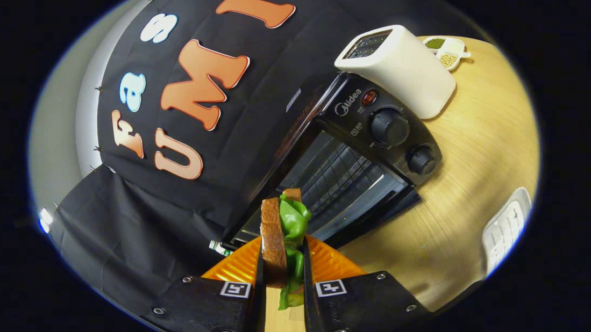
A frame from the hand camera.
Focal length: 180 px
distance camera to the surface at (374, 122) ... 13.6 centimetres
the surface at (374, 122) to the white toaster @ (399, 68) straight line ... 11.7 centimetres
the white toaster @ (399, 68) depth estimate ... 15.7 centimetres
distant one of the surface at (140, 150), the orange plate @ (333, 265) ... the surface at (140, 150)
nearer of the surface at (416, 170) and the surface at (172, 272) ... the surface at (416, 170)
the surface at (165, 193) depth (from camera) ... 81.6 centimetres
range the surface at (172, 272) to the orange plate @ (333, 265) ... 100.0 centimetres
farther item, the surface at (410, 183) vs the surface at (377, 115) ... the surface at (410, 183)
